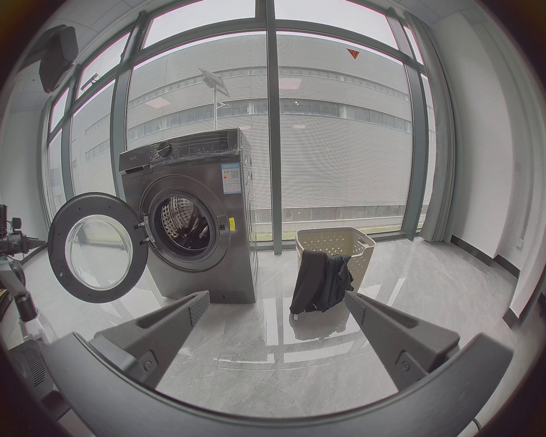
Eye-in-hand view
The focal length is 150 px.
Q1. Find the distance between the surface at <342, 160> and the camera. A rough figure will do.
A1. 114cm

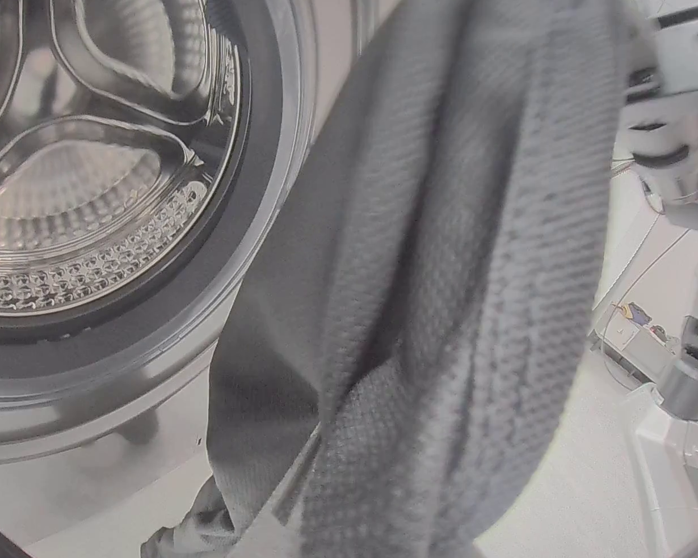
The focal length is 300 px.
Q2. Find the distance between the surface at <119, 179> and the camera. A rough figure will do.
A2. 36cm

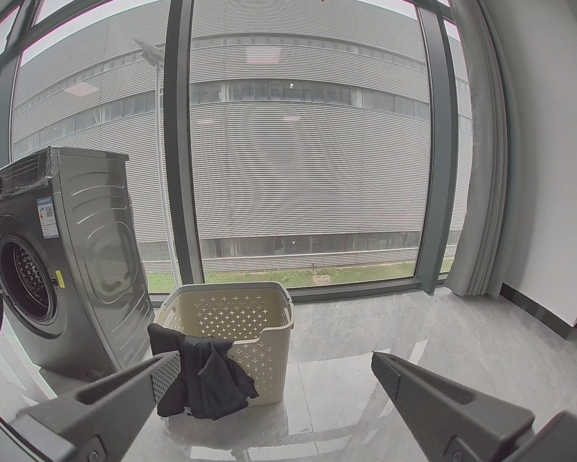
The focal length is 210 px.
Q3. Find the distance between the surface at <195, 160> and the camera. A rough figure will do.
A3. 98cm

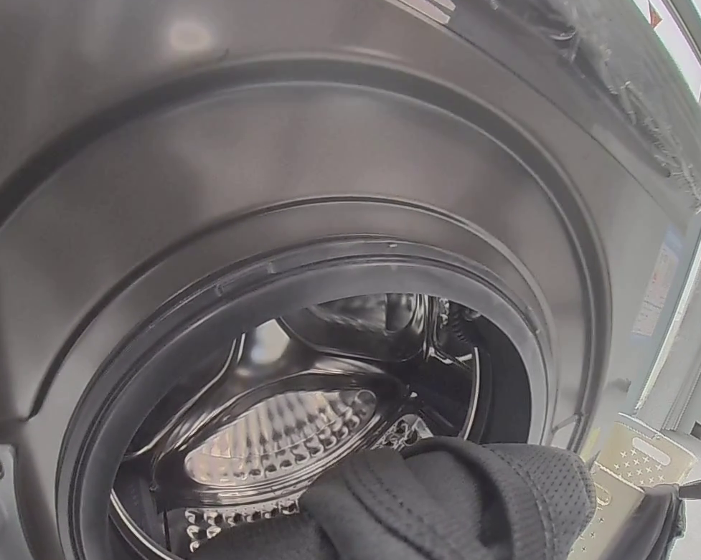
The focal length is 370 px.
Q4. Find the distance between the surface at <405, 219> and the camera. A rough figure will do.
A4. 16cm

